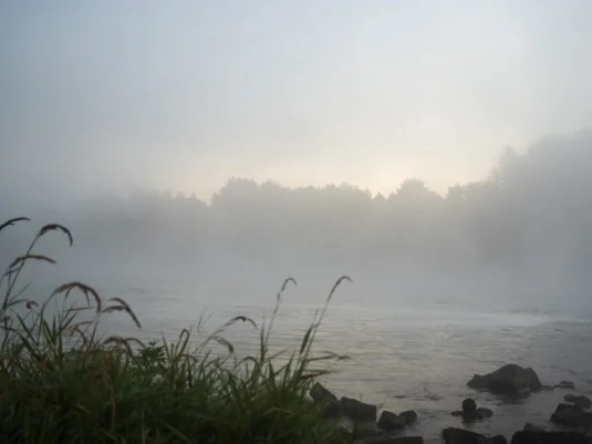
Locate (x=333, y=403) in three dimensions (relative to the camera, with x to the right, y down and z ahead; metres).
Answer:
(1.12, 5.40, 18.09)

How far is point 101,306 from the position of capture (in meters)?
4.60

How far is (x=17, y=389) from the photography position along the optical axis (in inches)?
185

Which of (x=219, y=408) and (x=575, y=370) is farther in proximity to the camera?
(x=575, y=370)

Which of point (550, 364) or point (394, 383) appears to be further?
point (550, 364)

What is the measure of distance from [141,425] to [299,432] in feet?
4.06

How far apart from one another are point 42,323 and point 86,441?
1432mm

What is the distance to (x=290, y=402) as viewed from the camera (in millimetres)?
4967

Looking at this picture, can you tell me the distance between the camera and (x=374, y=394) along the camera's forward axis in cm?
3472

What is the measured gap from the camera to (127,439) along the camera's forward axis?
14.4 ft

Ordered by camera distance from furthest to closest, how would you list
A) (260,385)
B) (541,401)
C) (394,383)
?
(394,383), (541,401), (260,385)

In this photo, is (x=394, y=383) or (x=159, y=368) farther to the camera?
(x=394, y=383)

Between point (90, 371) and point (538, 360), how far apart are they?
2607 inches

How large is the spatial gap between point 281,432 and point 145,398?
3.56 feet

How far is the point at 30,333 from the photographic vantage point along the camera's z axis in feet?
16.8

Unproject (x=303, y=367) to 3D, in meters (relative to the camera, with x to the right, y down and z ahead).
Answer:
(0.07, 1.22, 5.14)

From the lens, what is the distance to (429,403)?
31691 millimetres

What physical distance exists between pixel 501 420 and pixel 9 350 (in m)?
23.4

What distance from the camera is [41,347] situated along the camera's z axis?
5.71 meters

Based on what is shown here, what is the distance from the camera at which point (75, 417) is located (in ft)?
14.2

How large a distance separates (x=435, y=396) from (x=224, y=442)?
3186cm

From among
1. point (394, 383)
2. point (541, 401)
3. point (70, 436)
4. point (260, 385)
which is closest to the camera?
point (70, 436)

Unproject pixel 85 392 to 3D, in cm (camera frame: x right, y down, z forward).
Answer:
(-149, 121, 436)
